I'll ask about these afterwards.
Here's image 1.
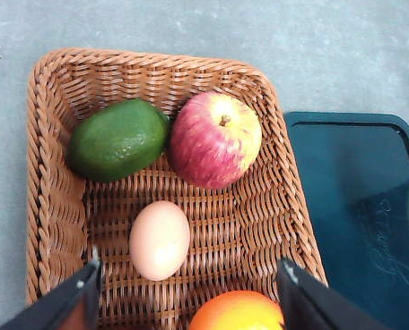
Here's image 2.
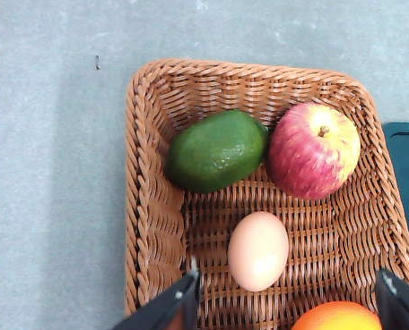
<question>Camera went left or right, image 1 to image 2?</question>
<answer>left</answer>
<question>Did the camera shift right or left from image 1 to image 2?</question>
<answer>left</answer>
